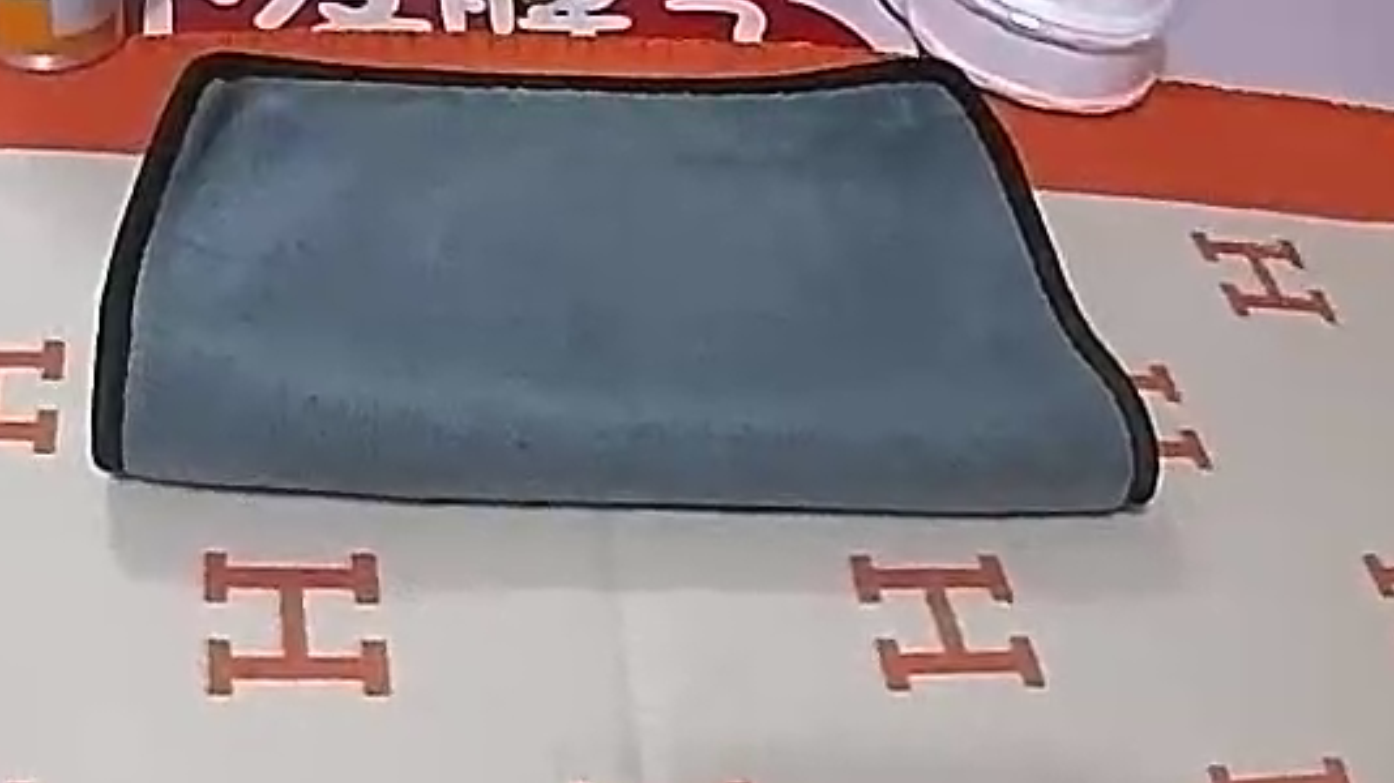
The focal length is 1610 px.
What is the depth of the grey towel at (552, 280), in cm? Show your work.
Real size ~ 29.5 cm
Edge pixels: (114, 270), (1069, 292)
Size in the image = sqrt((1069 - 114)**2 + (292 - 270)**2) = 955 px
Distance from the camera = focal length * real size / size in the image = 1610 * 29.5 / 955 = 49.7 cm
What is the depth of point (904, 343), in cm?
47.0
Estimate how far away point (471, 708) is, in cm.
39.8
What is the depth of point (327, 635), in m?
0.41
